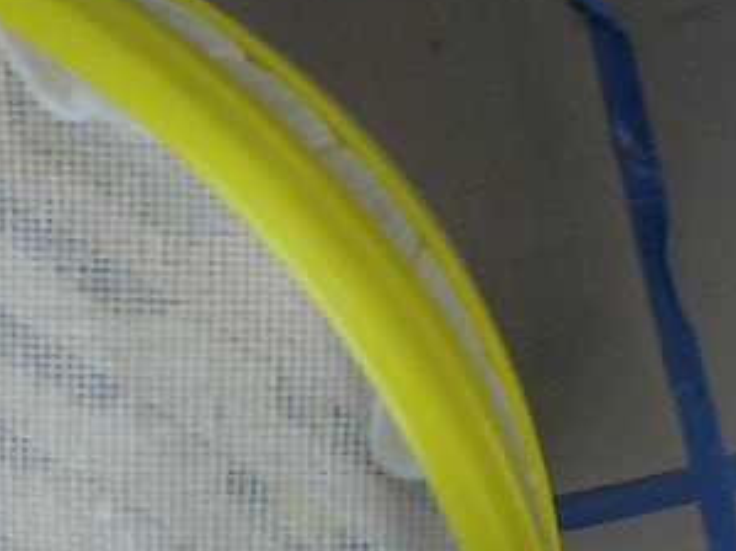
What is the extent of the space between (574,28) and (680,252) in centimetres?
6.3

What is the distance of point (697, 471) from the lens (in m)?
0.297

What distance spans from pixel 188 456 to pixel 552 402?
6.25 inches

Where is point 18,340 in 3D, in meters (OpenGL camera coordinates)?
(-0.046, -0.009, -0.155)

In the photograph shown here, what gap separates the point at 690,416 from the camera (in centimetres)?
29.5

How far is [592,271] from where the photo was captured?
292 millimetres

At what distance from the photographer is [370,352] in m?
0.107

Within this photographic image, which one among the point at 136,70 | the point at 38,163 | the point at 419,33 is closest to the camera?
the point at 136,70

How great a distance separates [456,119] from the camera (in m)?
0.289

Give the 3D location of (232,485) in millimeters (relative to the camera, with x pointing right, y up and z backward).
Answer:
(-18, -28, -156)

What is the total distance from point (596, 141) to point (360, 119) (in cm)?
6.0

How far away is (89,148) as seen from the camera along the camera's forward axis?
5.69 inches

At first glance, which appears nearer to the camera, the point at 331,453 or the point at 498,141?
the point at 331,453

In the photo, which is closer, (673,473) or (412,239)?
(412,239)

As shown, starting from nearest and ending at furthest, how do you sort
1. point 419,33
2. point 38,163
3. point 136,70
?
point 136,70
point 38,163
point 419,33

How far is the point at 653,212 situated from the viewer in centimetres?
28.9

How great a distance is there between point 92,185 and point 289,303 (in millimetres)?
29

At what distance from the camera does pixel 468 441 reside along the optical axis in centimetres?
10.9

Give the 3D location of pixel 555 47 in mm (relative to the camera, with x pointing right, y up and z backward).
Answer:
(47, 57, -284)

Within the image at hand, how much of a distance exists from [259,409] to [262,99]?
5.6 cm

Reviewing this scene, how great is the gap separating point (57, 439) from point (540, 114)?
16.7 centimetres

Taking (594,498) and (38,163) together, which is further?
(594,498)

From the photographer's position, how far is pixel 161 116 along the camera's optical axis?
0.339ft
